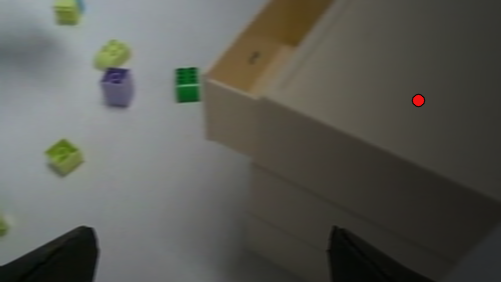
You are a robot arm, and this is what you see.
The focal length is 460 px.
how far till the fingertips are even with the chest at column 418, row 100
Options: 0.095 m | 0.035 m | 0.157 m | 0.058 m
0.157 m
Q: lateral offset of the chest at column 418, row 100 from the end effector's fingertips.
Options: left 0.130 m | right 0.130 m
right 0.130 m
